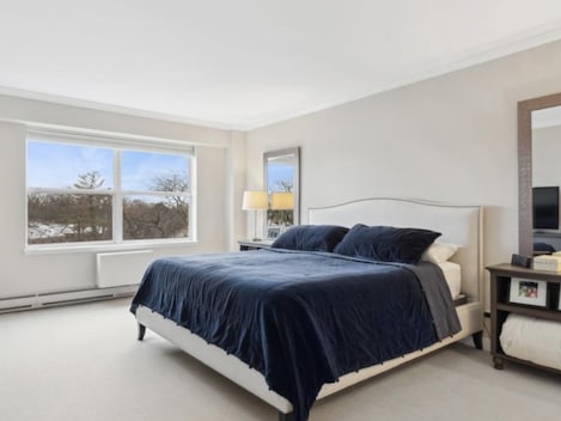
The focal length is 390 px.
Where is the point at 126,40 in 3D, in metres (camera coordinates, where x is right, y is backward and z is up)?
(-1.17, -2.98, 1.29)

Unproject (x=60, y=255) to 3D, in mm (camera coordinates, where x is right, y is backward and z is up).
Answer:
(-2621, -4624, -536)

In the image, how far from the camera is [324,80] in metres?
3.98

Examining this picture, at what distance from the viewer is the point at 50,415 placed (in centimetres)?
214

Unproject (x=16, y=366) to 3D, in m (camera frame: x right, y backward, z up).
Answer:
(-1.93, -2.81, -1.14)

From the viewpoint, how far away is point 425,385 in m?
2.53

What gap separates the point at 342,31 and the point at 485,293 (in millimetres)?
2370

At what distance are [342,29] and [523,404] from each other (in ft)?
8.84

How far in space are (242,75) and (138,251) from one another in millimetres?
2656

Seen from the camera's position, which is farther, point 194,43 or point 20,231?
point 20,231

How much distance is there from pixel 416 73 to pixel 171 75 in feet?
7.61

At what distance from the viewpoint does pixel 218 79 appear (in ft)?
12.8

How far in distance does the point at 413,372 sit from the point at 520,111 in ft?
6.99

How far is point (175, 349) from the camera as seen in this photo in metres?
3.17

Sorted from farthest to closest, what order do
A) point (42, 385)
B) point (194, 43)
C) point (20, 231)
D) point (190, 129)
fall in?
1. point (190, 129)
2. point (20, 231)
3. point (194, 43)
4. point (42, 385)

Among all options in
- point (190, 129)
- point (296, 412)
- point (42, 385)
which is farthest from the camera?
point (190, 129)

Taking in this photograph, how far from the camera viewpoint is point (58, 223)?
4754mm

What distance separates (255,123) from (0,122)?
3.08m

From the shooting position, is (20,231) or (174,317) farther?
(20,231)

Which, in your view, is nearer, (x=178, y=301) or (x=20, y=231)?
(x=178, y=301)

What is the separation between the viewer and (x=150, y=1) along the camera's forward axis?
8.03 feet

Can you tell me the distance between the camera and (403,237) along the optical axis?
3131 millimetres

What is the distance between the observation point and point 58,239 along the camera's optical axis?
475 centimetres
